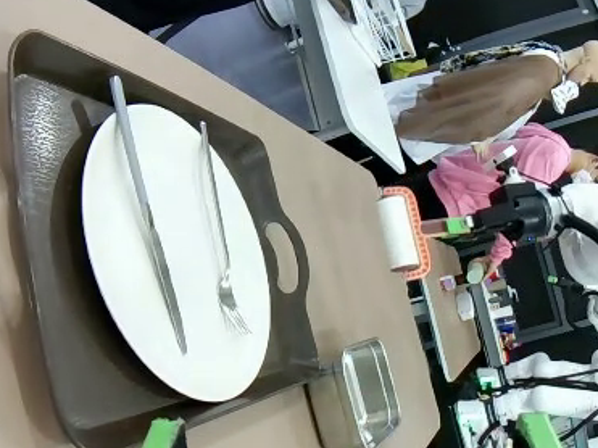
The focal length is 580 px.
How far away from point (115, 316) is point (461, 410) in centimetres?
199.9

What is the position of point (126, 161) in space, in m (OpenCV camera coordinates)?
(-0.136, -0.050, 0.450)

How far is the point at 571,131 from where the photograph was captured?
4657 millimetres

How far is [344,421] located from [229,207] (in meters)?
0.27

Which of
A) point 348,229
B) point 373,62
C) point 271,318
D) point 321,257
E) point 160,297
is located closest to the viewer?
point 160,297

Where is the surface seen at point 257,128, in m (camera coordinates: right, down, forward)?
(-0.056, -0.126, 0.763)

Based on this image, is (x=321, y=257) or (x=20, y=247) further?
(x=321, y=257)

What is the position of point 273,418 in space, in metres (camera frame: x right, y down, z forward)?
(-0.028, 0.195, 0.569)

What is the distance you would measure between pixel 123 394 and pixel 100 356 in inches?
1.24

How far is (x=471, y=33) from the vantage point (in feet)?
15.96

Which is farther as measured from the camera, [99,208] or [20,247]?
[99,208]

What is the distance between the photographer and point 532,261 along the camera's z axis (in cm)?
479.7

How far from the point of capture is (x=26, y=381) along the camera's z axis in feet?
1.03

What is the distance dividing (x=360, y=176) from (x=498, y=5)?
4.34 meters

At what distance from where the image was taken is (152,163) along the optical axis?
1.589ft

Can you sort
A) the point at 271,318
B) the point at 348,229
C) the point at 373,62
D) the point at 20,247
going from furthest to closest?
the point at 373,62 → the point at 348,229 → the point at 271,318 → the point at 20,247

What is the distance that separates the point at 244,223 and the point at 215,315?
12.0cm

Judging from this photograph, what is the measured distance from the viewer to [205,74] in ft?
2.19

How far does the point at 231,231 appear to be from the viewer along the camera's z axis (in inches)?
22.52

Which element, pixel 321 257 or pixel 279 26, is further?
pixel 279 26

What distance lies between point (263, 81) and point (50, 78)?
8.679ft

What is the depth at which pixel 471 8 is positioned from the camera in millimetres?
4877

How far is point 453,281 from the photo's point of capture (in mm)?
2705
